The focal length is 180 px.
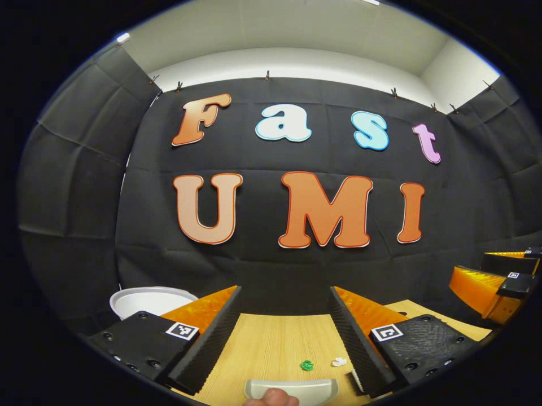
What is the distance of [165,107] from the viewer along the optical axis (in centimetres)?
81.9

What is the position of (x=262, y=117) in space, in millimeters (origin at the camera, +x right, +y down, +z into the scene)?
(-43, -438, 726)

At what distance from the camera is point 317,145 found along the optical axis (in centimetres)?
66.4

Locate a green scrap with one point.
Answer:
(307,365)

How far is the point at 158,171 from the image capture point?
0.69 meters

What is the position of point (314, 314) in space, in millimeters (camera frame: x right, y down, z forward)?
(171, 522, 596)

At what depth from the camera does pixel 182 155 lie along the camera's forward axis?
2.301 feet

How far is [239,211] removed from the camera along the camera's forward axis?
0.62m

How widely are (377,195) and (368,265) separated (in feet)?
1.02

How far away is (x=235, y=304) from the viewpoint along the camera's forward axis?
116 mm

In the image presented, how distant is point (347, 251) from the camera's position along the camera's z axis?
1.925ft

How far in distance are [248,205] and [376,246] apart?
1.663ft

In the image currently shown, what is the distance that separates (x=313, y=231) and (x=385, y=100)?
37.88 inches

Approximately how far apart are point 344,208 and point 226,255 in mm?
460

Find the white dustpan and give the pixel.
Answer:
(291, 388)

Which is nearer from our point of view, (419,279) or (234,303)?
(234,303)

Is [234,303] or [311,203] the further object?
[311,203]

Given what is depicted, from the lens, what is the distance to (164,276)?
594 millimetres

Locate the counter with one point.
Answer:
[267,344]

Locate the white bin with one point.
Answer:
[150,299]

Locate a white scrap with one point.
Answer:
(340, 362)
